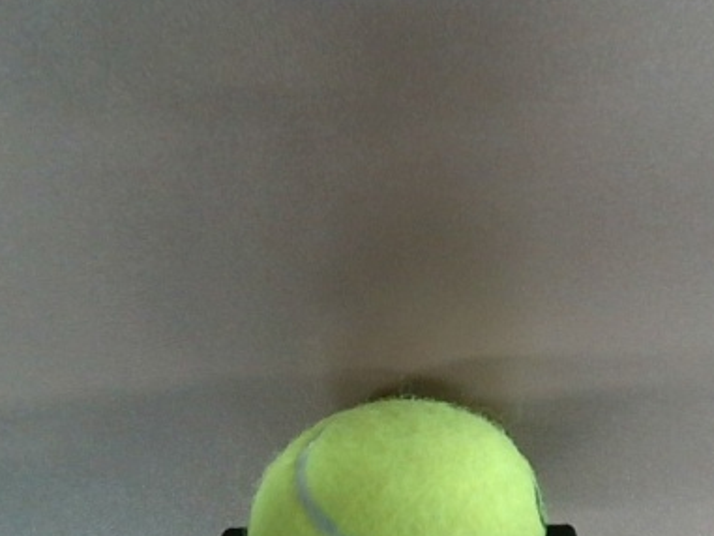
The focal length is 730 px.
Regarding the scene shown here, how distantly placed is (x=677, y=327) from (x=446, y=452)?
0.057 meters

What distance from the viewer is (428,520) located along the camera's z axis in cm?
12.8

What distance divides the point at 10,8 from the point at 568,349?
126 millimetres

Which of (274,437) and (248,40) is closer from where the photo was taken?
(248,40)

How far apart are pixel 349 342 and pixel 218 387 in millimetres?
34

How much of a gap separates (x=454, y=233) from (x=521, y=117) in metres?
0.027

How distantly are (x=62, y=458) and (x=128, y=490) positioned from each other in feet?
0.058

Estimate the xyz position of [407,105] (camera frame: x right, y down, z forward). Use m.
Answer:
(0.010, -0.030, 0.136)

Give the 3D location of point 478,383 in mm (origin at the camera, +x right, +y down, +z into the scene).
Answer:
(28, 26, 161)

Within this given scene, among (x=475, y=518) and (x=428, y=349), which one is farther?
(x=428, y=349)

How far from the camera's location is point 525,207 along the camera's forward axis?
0.141 meters

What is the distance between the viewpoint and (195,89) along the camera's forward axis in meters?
0.141

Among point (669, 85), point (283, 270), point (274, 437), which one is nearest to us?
point (669, 85)

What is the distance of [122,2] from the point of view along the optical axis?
13.6 centimetres

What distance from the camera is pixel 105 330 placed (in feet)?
0.552

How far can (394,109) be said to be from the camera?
0.137 metres

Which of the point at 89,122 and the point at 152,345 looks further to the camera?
the point at 152,345

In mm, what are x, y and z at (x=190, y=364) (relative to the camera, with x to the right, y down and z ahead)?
(-37, 22, 169)

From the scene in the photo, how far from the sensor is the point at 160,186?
0.151 metres

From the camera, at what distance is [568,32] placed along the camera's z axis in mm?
126

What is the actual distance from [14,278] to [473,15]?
111 millimetres

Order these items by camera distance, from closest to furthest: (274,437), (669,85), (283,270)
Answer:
(669,85), (283,270), (274,437)

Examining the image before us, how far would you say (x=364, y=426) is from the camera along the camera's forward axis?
0.473 ft
